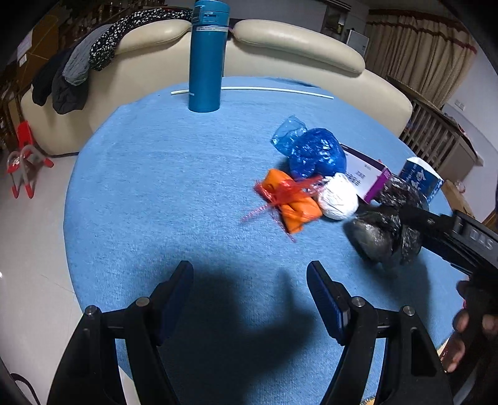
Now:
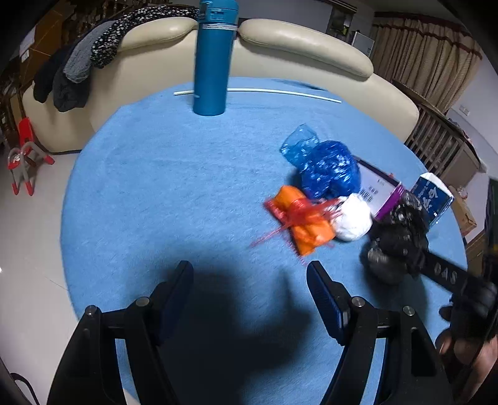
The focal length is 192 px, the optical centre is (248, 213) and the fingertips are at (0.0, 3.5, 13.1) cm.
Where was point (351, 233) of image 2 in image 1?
[338, 210]
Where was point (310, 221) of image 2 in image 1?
[296, 198]
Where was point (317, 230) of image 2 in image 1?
[304, 206]
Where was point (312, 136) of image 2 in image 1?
[300, 127]
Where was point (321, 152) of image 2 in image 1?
[306, 138]
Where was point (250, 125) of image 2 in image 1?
[242, 119]
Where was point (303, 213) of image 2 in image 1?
[289, 191]
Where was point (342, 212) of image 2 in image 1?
[327, 189]
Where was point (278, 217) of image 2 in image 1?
[267, 198]
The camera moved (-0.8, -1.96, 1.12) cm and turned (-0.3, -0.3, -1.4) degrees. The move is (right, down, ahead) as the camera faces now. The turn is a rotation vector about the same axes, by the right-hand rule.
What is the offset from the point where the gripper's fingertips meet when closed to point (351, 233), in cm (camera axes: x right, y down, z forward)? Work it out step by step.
Match in image 1: (338, 210)
Lens distortion: too large to triangulate
Depth by eye ≈ 16.3 cm
Right of the camera ≈ 9.8 cm
Down from the camera ≈ 1.9 cm
Offset = (right, down, depth) - fingertips = (9.8, 1.9, 16.3) - (0.0, 3.5, 13.1) = (9.8, -1.6, 3.2) cm
Between the fingers? no
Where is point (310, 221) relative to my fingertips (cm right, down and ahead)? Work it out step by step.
Match in image 1: (296, 198)
Lens distortion: small
Without the rotation = (296, 198) rotated by (0.3, 0.3, 1.4) degrees = (297, 198)
Disparity in y = 198 - 221 = -23 px
Pixels from centre = 198 - 213 = -15 px
Depth = (focal length * move down - pixels from centre * move ahead) / disparity = (192 * (-1.96) - (-15) * 1.12) / (-23) = (-376.32 - (-16.8)) / (-23) = -359.52 / (-23) = 15.6 cm
Right of the camera ≈ 5.2 cm
Down from the camera ≈ 0.6 cm
Offset = (right, down, depth) - fingertips = (5.2, 0.6, 15.6) - (0.0, 3.5, 13.1) = (5.2, -2.9, 2.5) cm
Between the fingers? no
